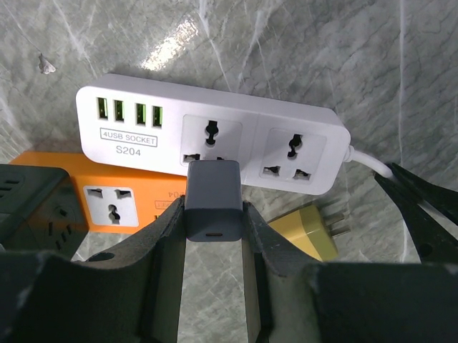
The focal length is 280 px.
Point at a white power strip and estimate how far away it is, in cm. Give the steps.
Pixel: (140, 123)
Opposite edges: (78, 114), (344, 154)
Apparent span = sqrt((344 - 78)**2 + (154 - 114)**2) = 269 px
Real span ~ 15.7 cm
Depth = focal length * real span / apparent span = 280 * 15.7 / 269 = 16.3 cm
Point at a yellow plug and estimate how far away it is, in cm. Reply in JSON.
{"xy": [303, 226], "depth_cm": 20.5}
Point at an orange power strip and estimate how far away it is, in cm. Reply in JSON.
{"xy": [156, 189], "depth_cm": 18.3}
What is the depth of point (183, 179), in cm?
18.1
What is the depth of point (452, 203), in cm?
14.4
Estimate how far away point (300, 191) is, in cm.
18.0
